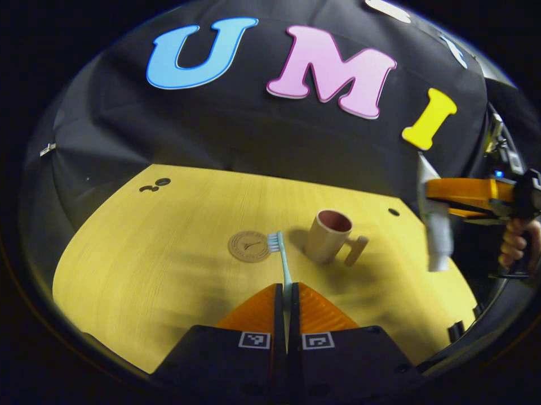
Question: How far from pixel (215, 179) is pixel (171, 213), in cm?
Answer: About 23 cm

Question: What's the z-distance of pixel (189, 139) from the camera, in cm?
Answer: About 53 cm

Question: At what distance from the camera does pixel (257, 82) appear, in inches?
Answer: About 15 in

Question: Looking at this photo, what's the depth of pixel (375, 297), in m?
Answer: About 0.27 m

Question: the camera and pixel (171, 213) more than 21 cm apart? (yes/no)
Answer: Yes

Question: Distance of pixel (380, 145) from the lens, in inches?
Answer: About 20 in

